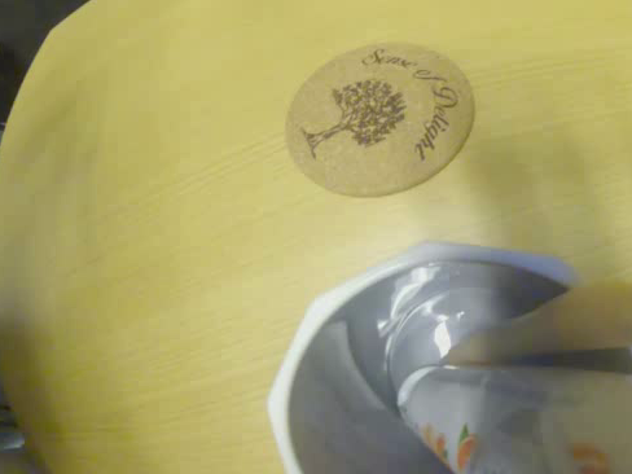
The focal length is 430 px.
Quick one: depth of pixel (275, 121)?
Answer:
About 0.261 m.
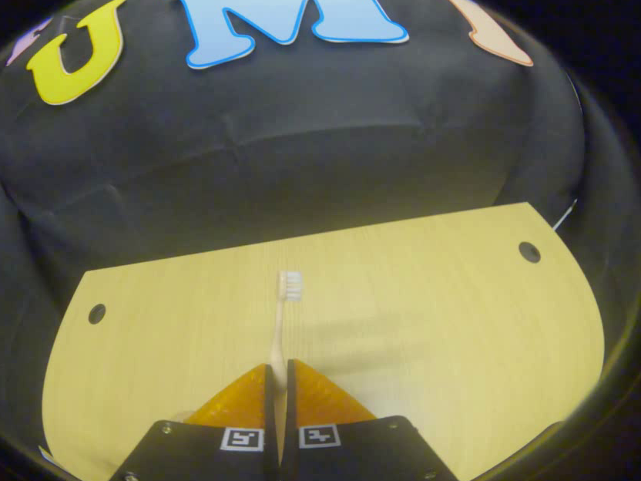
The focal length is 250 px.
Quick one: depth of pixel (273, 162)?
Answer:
About 0.386 m.
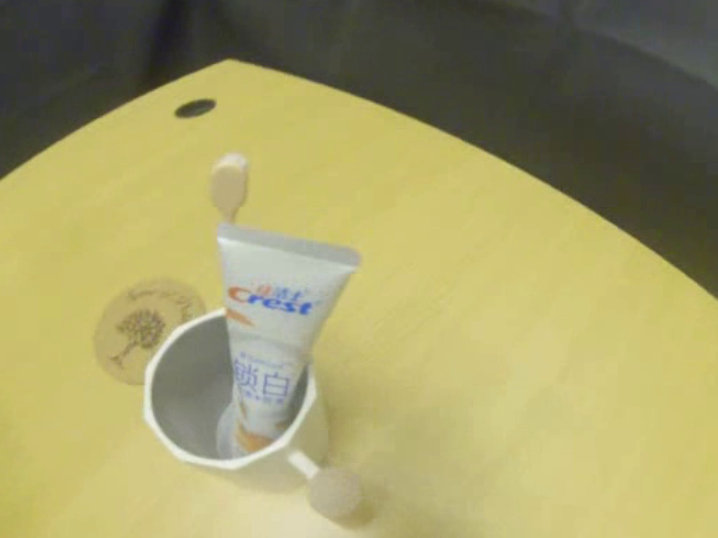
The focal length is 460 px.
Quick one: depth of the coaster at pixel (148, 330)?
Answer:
About 0.328 m.
